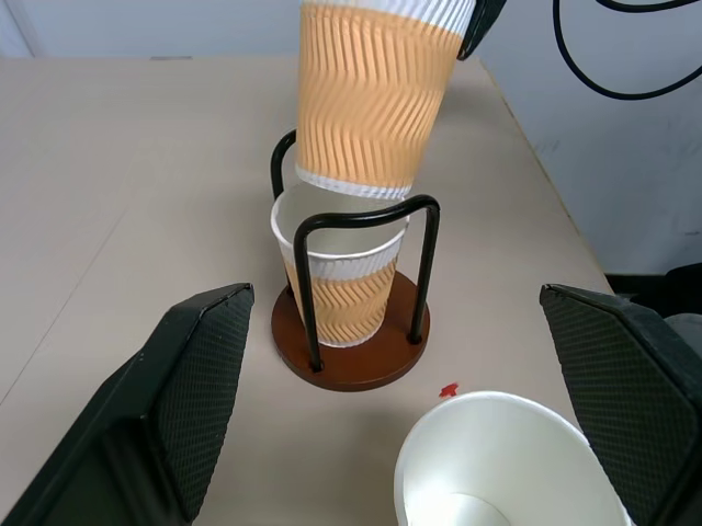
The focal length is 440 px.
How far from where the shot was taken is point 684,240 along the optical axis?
1053 millimetres

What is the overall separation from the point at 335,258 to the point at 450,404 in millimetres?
81

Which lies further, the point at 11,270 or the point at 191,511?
the point at 11,270

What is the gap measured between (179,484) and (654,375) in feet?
0.244

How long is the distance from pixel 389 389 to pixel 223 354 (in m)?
0.184

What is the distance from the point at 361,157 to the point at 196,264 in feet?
0.657

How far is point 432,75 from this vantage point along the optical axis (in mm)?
166

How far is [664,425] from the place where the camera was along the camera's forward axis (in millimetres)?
63

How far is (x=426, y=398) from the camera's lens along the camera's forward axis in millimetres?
249

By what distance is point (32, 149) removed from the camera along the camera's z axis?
46.4 centimetres

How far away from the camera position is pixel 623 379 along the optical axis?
7.2 centimetres

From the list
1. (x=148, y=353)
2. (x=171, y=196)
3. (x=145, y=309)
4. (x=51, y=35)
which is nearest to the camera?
(x=148, y=353)

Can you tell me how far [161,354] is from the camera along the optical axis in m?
0.066

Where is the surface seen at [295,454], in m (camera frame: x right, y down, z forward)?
(-0.030, 0.100, 0.225)

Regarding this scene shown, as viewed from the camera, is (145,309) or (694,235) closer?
(145,309)

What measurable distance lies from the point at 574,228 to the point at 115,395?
14.60 inches

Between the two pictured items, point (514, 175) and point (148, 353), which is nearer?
point (148, 353)

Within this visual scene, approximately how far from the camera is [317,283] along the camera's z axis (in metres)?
0.215

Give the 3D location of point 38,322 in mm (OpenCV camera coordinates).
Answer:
(-215, 40, 290)

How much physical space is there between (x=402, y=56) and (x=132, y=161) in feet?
1.237

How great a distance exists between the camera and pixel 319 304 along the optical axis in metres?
0.227

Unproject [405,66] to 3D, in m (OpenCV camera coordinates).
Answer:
(0.020, -0.074, 0.158)

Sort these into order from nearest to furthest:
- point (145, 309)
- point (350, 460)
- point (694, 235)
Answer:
point (350, 460) → point (145, 309) → point (694, 235)
